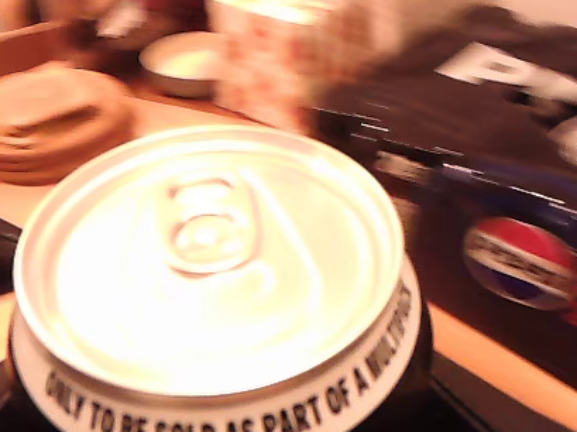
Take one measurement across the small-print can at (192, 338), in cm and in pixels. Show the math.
True size ≈ 5.7 cm
Edges: (10, 338), (430, 338)
Apparent size = 430 - 10 = 420 px
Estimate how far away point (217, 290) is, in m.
0.079
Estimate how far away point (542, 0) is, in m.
0.585
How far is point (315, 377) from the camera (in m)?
0.072
